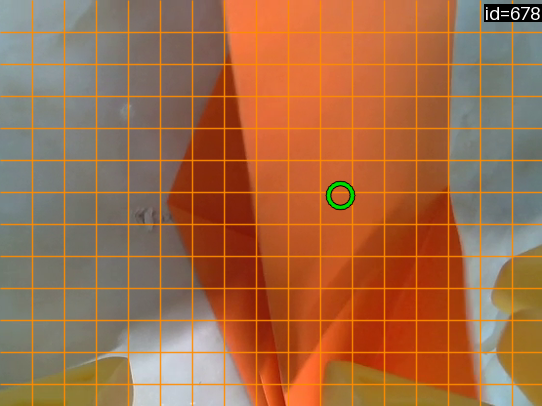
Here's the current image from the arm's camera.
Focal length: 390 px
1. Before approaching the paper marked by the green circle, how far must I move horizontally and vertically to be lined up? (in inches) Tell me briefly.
You'd go 1.3 in right and 1.3 in up.
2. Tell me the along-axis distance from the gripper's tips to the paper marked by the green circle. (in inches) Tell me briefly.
Approx. 1.7 in.
